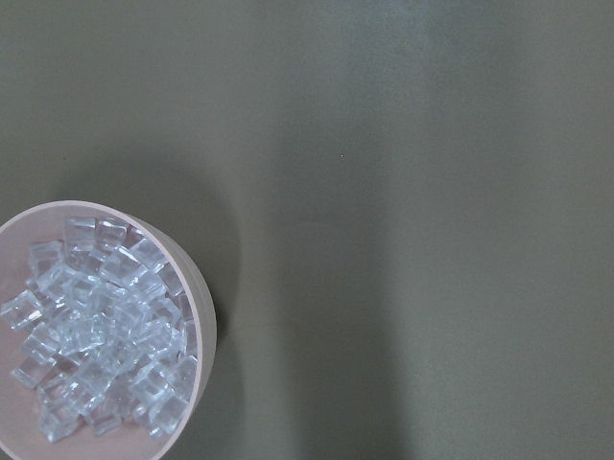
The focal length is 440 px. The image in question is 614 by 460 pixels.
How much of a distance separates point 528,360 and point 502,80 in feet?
0.701

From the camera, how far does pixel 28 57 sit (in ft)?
1.401

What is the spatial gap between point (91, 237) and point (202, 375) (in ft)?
0.475

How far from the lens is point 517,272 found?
0.336 meters

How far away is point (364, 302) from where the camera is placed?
0.361 metres

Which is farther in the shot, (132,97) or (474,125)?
(132,97)

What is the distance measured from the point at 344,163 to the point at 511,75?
142 millimetres

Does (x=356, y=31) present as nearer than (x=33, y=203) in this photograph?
Yes

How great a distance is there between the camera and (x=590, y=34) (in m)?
0.324

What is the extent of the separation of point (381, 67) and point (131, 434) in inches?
14.00

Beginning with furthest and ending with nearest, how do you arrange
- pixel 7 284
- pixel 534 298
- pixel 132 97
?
pixel 132 97
pixel 7 284
pixel 534 298

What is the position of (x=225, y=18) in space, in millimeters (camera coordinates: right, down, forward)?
(-71, -182, 384)

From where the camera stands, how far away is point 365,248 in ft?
1.183

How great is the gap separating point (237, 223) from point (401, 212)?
5.48 inches

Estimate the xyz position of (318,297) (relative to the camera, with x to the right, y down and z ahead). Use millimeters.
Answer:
(8, 58, 369)

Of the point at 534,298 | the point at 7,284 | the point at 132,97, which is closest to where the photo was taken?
the point at 534,298

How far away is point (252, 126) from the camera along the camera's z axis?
380mm

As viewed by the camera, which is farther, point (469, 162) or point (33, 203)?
point (33, 203)

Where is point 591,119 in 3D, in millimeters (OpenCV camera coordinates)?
(208, -80, 324)

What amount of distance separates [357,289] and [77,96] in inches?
12.41

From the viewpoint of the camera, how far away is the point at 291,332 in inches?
14.75

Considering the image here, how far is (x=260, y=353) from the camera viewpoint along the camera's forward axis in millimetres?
381

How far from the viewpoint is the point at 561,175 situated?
32.9 centimetres
